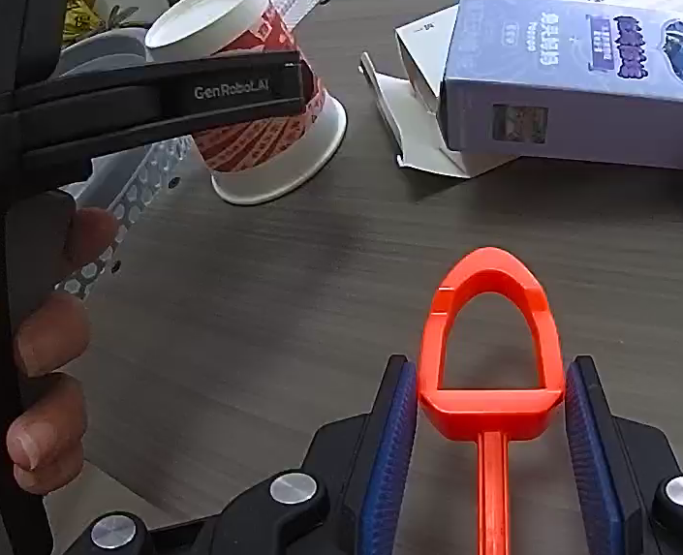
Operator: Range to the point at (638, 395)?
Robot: 0.145 metres
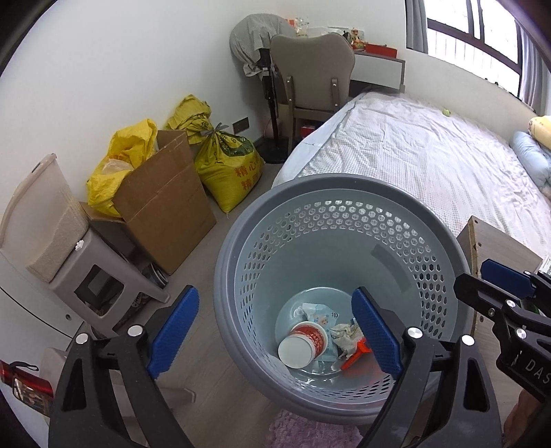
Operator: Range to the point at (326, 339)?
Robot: 0.320 metres
